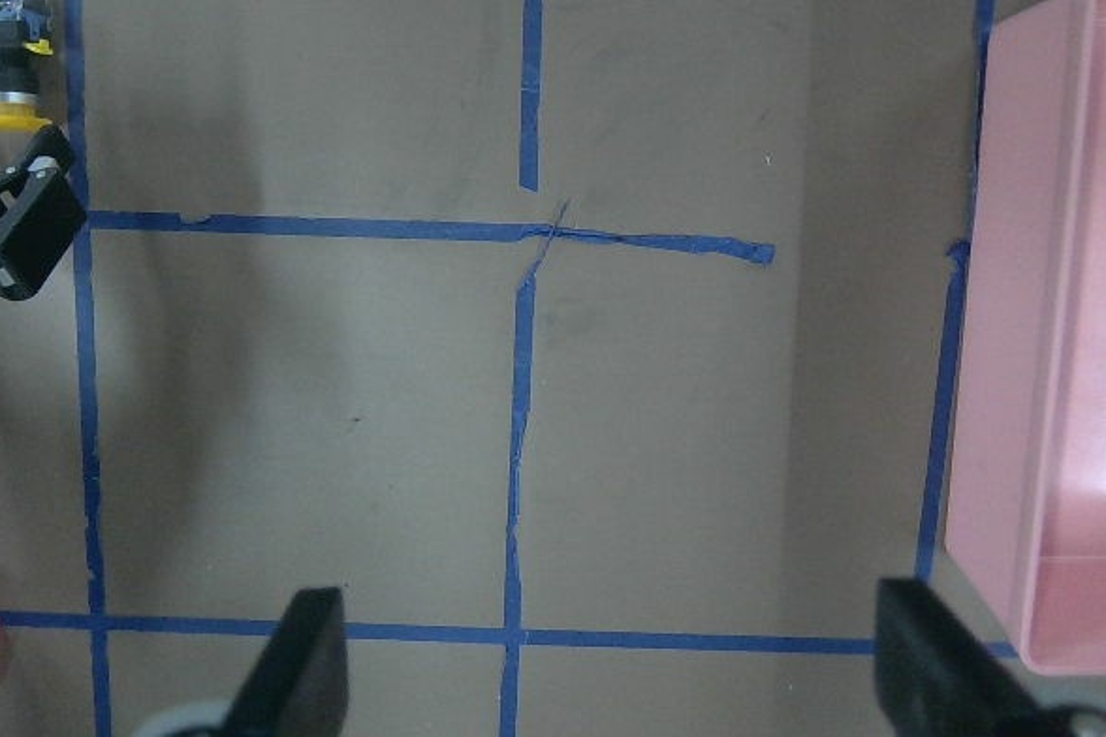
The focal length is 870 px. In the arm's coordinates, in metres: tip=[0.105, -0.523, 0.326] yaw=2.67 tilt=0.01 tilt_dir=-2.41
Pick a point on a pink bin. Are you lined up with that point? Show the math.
Pink bin: pixel (1035, 407)
Where the gripper would land: (563, 340)
Error right in the image ≈ 0.211 m
Error up in the image ≈ -0.022 m
Image right, in the arm's axes = (cos(yaw), sin(yaw)) = (cos(2.67), sin(2.67)) = (-0.891, 0.454)
Image up, in the arm's axes = (-sin(yaw), cos(yaw)) = (-0.454, -0.891)
Move = error right * image right + error up * image up = 0.211 * (-0.891, 0.454) + (-0.022) * (-0.454, -0.891) = (-0.178, 0.115) m
Target = tip + move = (0.105, -0.523) + (-0.178, 0.115) = (-0.073, -0.408) m
Length of the move = sqrt((-0.178)^2 + 0.115^2) = 0.212 m
Lined up (within 0.02 m)? 0.212 >= 0.02, so no
